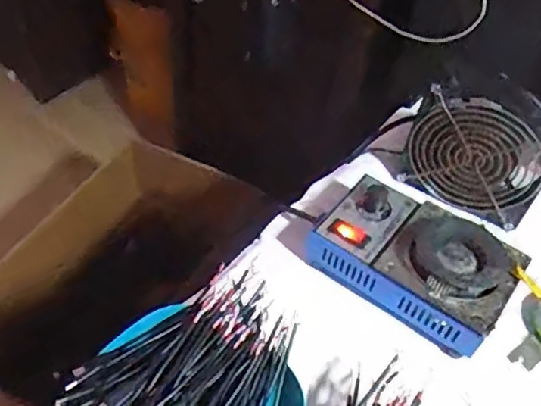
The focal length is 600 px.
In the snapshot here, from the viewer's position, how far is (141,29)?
1.218 metres

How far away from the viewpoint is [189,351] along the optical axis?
39.6cm

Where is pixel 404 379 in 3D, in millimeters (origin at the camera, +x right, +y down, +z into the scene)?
(89, 117, 407)

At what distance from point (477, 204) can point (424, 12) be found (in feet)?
0.824

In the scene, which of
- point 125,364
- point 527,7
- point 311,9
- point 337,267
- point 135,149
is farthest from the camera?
point 135,149

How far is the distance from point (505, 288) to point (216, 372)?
230mm

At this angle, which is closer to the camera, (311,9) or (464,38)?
(464,38)

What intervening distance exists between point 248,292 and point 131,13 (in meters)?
0.893

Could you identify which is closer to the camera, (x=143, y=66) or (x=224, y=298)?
(x=224, y=298)

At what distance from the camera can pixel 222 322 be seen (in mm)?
411

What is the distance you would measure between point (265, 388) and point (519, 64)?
459 mm

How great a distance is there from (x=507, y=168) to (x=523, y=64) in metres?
0.182

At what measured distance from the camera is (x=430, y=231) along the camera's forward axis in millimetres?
478

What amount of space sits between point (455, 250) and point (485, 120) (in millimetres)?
121

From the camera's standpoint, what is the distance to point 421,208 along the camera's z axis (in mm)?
513

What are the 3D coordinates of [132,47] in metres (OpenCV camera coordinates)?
(-0.296, -0.332, 1.270)

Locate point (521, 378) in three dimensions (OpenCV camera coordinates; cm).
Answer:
(19.0, 13.3, 46.7)

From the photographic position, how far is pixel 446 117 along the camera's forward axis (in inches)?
21.08

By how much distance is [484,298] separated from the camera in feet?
1.496

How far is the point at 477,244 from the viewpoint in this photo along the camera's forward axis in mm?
474

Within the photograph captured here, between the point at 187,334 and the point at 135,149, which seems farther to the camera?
the point at 135,149

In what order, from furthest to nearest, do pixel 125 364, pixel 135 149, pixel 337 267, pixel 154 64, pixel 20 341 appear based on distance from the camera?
pixel 154 64 → pixel 135 149 → pixel 20 341 → pixel 337 267 → pixel 125 364

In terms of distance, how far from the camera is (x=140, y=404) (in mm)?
369
